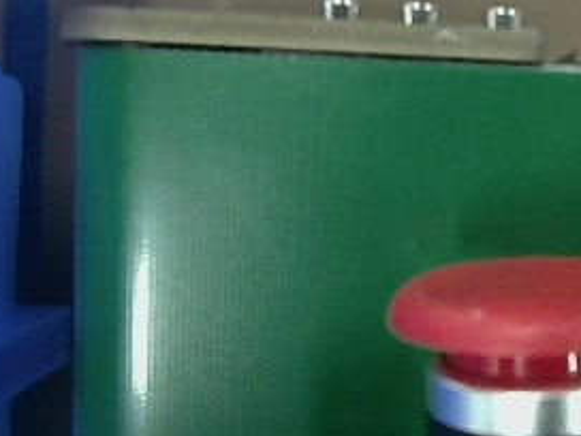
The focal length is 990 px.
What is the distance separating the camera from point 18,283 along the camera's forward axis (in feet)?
0.801

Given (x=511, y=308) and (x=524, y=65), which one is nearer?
(x=511, y=308)

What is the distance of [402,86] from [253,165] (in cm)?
2.8

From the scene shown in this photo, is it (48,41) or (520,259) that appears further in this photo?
(48,41)

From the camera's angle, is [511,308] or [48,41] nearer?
[511,308]

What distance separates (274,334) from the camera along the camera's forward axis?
0.170m

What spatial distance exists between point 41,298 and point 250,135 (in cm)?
9.8

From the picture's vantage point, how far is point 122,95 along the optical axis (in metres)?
0.169

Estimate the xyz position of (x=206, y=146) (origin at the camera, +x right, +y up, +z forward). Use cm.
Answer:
(-1.4, 1.2, 16.9)

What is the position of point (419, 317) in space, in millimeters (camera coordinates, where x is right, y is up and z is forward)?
(18, -14, 137)

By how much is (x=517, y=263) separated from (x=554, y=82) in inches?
1.32

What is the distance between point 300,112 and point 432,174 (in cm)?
2.4

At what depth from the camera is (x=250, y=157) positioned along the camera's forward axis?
16.8 centimetres

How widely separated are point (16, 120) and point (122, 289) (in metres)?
0.081

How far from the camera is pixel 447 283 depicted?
0.142 m

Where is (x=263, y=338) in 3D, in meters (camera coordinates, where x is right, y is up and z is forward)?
(-0.004, -0.020, 0.170)

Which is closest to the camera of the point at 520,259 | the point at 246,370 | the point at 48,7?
the point at 520,259

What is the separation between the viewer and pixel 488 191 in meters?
0.164

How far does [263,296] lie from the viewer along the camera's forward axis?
0.557 ft

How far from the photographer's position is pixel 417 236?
166 millimetres

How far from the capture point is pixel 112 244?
0.564ft

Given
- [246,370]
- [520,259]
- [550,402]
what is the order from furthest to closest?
[246,370], [520,259], [550,402]
